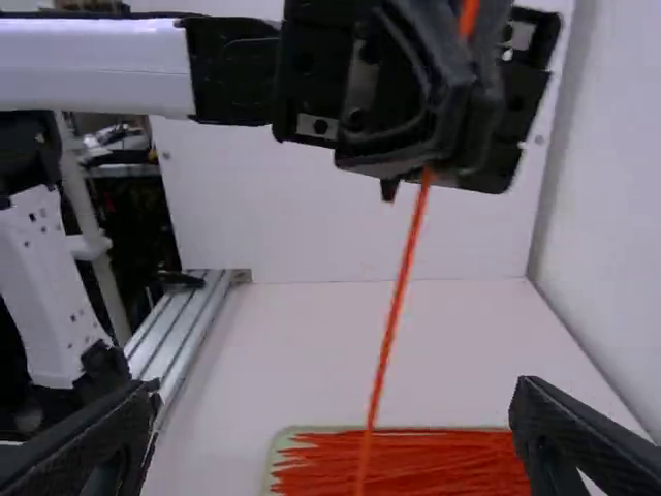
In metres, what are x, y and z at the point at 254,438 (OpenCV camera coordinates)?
(-0.106, 0.256, 0.555)

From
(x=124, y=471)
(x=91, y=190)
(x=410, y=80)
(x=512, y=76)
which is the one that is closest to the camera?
(x=124, y=471)

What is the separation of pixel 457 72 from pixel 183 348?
2.256 feet

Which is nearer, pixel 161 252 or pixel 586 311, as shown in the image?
pixel 586 311

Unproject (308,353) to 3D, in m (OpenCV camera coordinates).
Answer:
(-0.041, 0.176, 0.706)

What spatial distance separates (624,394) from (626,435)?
2.319 feet

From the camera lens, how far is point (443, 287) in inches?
34.46

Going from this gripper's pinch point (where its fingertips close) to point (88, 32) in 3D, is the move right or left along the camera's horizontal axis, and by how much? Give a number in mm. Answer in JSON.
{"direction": "left", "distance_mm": 143}

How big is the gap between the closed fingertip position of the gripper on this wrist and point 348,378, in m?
0.579

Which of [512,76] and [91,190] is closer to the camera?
[512,76]

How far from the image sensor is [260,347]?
72.5cm

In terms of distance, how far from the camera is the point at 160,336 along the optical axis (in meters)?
0.707

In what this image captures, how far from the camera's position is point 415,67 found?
0.100 meters

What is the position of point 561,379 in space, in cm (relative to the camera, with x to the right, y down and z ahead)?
(35.9, 19.8, 62.8)

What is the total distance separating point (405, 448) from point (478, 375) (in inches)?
7.57

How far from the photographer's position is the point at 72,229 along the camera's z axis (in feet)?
3.533

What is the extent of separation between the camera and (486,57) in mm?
88

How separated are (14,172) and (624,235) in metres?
0.764

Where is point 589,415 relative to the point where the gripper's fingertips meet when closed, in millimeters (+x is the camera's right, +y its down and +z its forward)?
(45, -6, -23)

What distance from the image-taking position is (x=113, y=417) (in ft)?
0.258

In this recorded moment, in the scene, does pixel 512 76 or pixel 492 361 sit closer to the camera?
pixel 512 76

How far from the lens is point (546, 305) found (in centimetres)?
80.3

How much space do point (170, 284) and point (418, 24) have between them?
0.835 meters

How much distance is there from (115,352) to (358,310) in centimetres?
47.5

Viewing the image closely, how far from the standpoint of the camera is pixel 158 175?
1653 mm

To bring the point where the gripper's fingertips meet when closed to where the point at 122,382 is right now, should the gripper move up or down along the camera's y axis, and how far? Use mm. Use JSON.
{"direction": "down", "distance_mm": 109}

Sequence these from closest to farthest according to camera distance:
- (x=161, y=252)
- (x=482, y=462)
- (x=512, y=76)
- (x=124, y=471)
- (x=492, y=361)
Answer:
(x=124, y=471) < (x=512, y=76) < (x=482, y=462) < (x=492, y=361) < (x=161, y=252)
